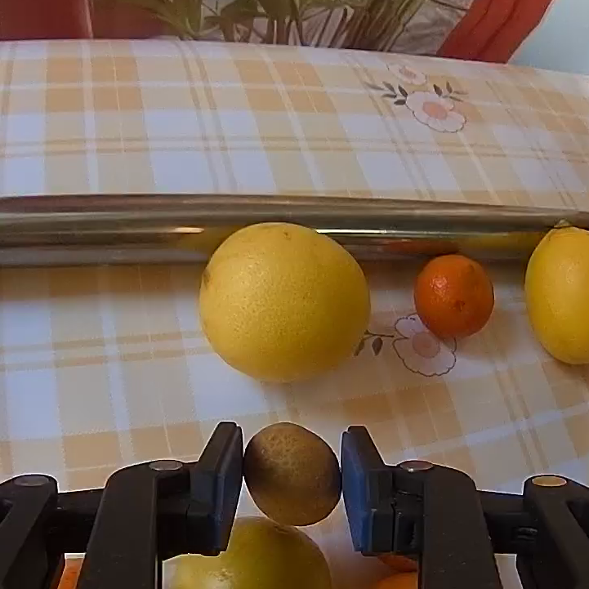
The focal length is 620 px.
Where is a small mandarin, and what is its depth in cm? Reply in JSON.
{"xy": [452, 296], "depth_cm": 24.3}
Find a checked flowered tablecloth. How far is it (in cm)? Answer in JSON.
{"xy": [104, 126], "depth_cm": 27.2}
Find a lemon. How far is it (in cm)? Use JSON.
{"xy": [583, 293], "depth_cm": 24.1}
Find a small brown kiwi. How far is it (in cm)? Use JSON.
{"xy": [292, 475], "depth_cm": 13.7}
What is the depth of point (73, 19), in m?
0.56
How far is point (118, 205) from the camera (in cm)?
21.4
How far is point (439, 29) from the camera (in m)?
0.63
